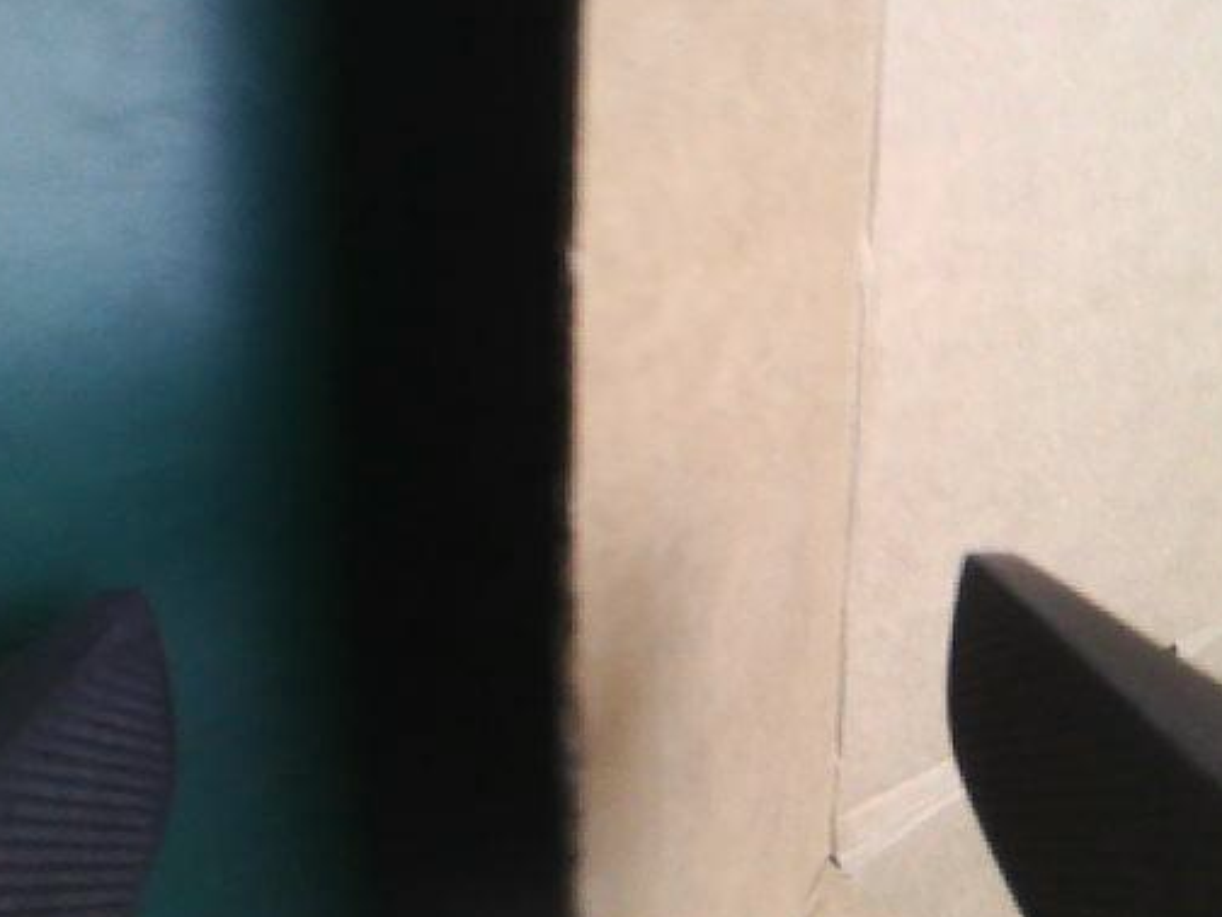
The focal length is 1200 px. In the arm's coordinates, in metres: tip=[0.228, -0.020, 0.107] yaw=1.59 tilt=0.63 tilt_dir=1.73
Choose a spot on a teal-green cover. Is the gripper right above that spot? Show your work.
Teal-green cover: at (49, 180)
Spot straight below the gripper: (356, 521)
Gap right in the picture ~ -0.030 m
Gap up in the picture ~ 0.047 m
Picture right, in the arm's axes = (cos(yaw), sin(yaw)) = (cos(1.59), sin(1.59)) = (-0.019, 1.000)
Picture up, in the arm's axes = (-sin(yaw), cos(yaw)) = (-1.000, -0.019)
Move = gap right * picture right + gap up * picture up = -0.030 * (-0.019, 1.000) + 0.047 * (-1.000, -0.019) = (-0.046, -0.031) m
Target = tip + move = (0.228, -0.020) + (-0.046, -0.031) = (0.182, -0.051) m
Distance to move = sqrt((-0.046)**2 + (-0.031)**2) = 0.055 m
Lined up (within 0.02 m)? 0.055 >= 0.02, so no
